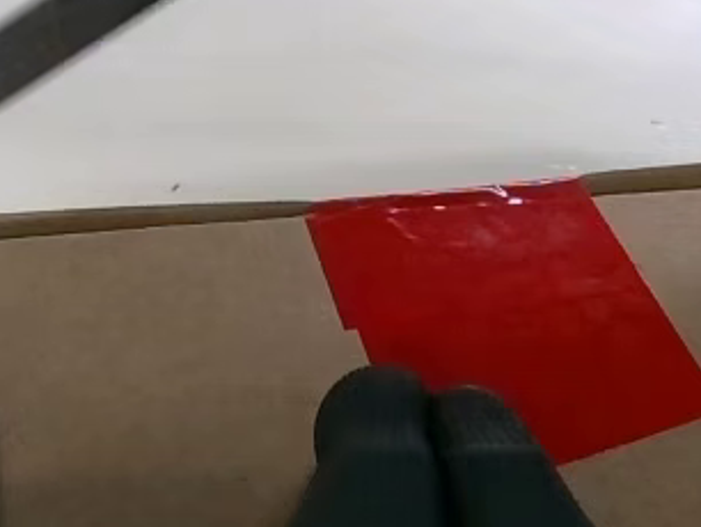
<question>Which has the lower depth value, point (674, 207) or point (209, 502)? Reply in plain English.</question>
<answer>Point (209, 502) is closer.</answer>
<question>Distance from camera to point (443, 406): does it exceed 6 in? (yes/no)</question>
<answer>no</answer>
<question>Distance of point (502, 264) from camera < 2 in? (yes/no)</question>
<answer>no</answer>
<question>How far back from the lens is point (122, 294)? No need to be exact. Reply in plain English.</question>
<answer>About 5 in.</answer>
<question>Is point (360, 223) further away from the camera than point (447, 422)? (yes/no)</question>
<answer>yes</answer>
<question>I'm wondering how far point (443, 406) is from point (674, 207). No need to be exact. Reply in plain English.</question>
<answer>I'd say 3 in.</answer>
